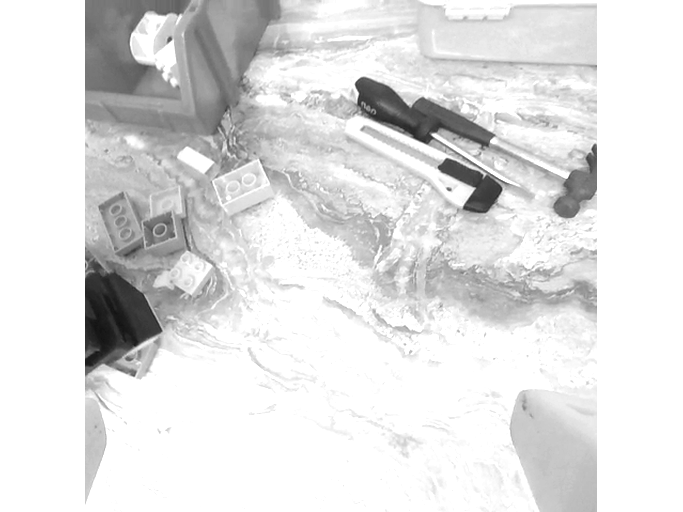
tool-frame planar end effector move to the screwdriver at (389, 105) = 3.1 inches to the right; 1.3 inches up
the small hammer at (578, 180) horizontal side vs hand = right
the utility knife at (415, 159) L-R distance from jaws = 3.8 inches to the right
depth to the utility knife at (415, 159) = 14.4 inches
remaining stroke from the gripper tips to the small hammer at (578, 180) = 9.9 inches
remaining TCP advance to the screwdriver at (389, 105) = 13.2 inches
